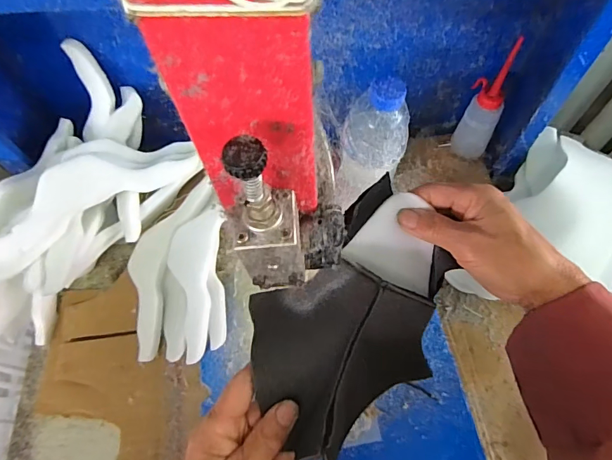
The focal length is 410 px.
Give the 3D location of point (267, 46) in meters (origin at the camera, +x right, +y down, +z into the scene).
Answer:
(-0.014, -0.066, 0.147)

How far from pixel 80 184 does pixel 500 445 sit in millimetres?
561

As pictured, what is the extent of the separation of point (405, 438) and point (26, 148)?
59.3 centimetres

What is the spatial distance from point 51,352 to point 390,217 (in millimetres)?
454

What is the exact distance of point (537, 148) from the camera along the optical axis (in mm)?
564

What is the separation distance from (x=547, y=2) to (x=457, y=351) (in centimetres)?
43.3

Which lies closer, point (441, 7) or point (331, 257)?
point (331, 257)

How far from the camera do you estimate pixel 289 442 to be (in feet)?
1.006

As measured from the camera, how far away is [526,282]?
0.929ft

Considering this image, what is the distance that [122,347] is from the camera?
51.1 cm

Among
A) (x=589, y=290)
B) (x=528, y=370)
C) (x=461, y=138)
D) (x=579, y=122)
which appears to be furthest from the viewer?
(x=579, y=122)

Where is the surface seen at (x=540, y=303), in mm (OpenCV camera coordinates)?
(173, 54, 293)

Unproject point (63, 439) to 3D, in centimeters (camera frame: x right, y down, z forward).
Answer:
(-27.7, 23.9, 48.3)

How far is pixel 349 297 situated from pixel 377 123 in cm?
24.0

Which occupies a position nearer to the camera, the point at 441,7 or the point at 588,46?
the point at 588,46

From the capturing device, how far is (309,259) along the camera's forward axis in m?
0.283

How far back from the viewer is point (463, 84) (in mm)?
574

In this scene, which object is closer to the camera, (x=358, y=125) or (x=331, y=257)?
(x=331, y=257)

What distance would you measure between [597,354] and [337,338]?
0.178 meters

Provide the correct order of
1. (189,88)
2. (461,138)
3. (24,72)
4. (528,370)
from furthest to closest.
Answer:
(461,138) > (24,72) > (528,370) > (189,88)

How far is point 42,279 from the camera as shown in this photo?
0.466m

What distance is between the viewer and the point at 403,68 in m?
0.544

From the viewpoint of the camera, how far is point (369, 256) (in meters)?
0.339
